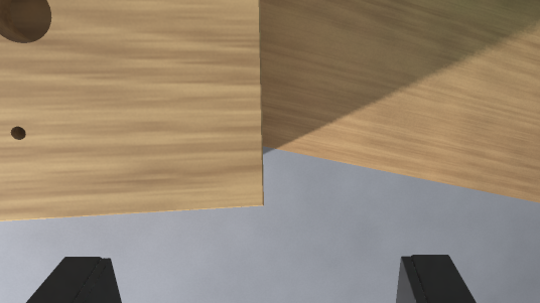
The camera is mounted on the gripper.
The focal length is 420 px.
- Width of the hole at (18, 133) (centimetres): 0.4 cm
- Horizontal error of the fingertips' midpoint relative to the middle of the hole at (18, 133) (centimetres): 7.0 cm
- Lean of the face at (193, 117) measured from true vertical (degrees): 90 degrees
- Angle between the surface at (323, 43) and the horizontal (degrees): 0 degrees
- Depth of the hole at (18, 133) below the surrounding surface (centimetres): 0.6 cm
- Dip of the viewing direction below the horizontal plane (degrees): 73 degrees
